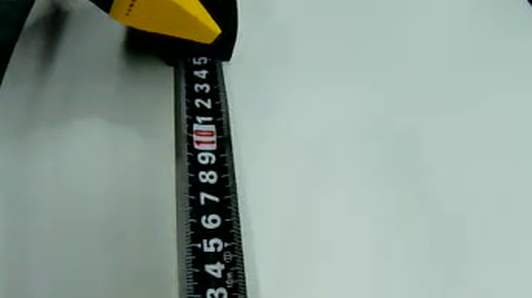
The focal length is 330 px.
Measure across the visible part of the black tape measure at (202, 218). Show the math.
Physical span ≈ 2.3 cm
Endpoints: (179, 220), (239, 216)
Span in the image = √((239 - 179)² + (220 - 216)²) = 60 px
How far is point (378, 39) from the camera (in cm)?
18.6
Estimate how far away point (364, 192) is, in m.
0.150
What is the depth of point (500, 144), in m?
0.158
